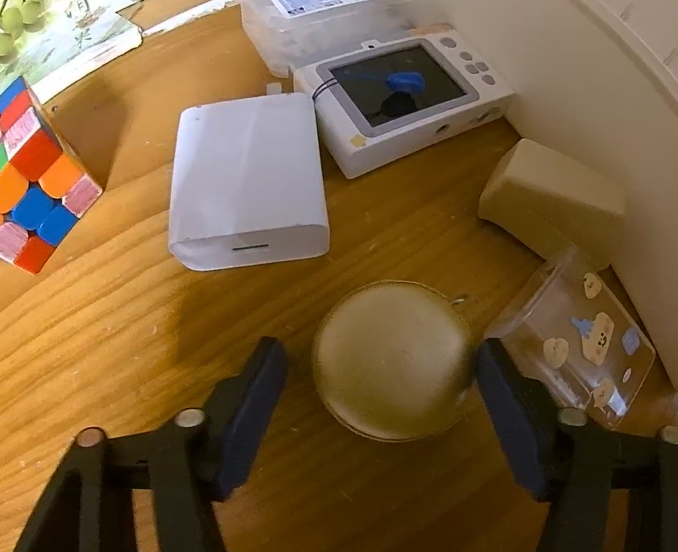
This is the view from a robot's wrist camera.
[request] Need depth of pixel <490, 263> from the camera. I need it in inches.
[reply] 5.5 in
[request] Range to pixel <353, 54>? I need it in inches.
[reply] 5.4 in
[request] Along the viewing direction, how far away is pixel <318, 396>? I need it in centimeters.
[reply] 12.3 cm
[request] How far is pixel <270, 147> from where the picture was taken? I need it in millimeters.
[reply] 116 mm
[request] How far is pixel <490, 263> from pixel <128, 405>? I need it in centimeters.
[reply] 15.3 cm
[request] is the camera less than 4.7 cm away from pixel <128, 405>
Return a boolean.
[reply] false
